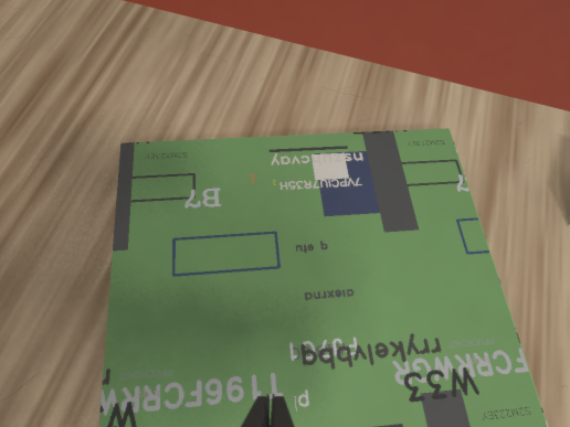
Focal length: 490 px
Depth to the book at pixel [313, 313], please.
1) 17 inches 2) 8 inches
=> 2
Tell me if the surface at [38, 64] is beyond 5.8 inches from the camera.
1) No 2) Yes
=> 2
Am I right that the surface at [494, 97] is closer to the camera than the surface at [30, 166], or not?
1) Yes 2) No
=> 2
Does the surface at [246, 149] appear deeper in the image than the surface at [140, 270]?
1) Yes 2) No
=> 1
